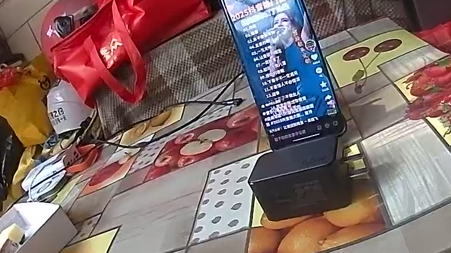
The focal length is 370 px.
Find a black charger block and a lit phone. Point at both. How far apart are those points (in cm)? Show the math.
Black charger block: at (304, 181), depth ≈ 25.0 cm
Lit phone: at (286, 57), depth ≈ 31.6 cm
Gap across the image ≈ 10.9 cm
Depth gap = 31.6 − 25.0 = 6.6 cm
Total distance = √(gap across the image² + depth gap²) = √(10.9² + 6.6²) = 12.7 cm
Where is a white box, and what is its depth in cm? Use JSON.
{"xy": [34, 241], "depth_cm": 36.0}
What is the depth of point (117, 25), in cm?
70.6
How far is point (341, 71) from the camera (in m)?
0.461
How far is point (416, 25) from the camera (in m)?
0.687
